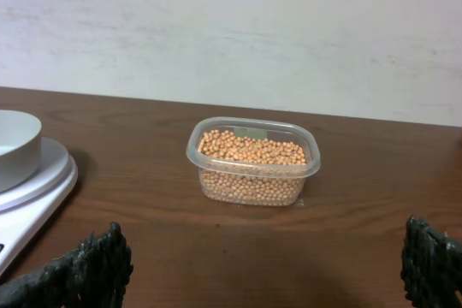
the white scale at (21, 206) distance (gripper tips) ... 300 mm
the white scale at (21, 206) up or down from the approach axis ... down
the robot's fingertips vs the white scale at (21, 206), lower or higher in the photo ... lower
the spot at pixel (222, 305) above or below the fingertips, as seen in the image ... below
